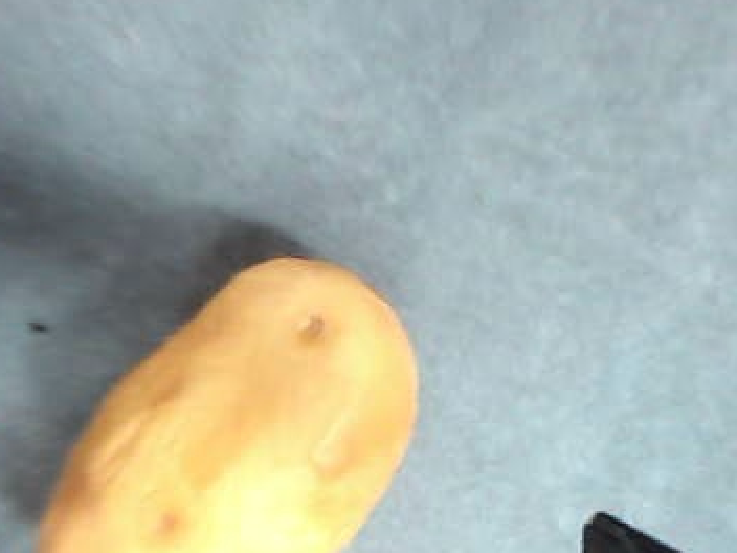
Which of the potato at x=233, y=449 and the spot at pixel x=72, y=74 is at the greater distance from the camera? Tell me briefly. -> The spot at pixel x=72, y=74 is deeper.
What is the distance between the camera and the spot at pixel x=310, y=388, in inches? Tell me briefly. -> I'd estimate 7.5 inches.
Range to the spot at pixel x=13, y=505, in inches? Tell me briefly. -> It's about 9.2 inches away.
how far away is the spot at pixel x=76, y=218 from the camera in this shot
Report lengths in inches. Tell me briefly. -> Roughly 9.3 inches.
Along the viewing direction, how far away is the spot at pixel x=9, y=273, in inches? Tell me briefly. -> Roughly 9.2 inches.
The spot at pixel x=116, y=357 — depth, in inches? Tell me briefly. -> I'd say 9.3 inches.
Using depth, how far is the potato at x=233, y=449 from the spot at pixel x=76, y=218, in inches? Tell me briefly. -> Looks like 3.4 inches.
